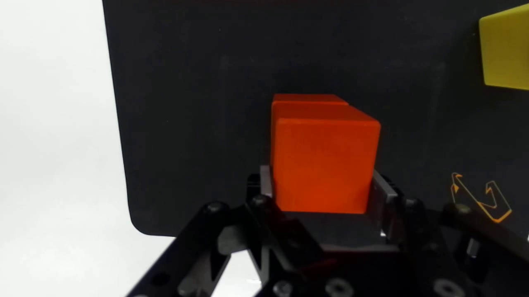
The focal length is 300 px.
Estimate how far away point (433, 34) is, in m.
0.234
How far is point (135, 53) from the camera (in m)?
0.254
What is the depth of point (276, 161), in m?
0.155
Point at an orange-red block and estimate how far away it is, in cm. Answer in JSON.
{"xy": [325, 133], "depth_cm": 14.8}
